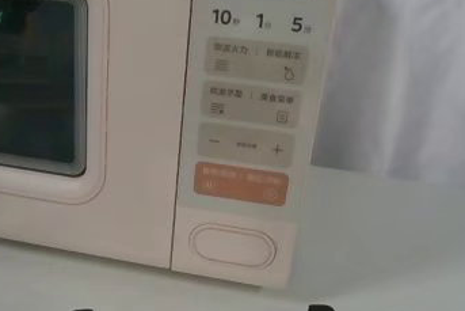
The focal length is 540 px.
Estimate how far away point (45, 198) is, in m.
0.37
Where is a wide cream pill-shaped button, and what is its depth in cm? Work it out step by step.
Pixel: (233, 245)
Edge pixels: (189, 239), (275, 252)
Apparent size = √((275 − 189)² + (252 − 239)²) = 87 px
Actual size ≈ 5.7 cm
Distance from the camera = focal length × actual size ÷ apparent size = 540 × 5.7 ÷ 87 = 35.4 cm
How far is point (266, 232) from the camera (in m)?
0.34
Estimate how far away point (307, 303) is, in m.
0.37
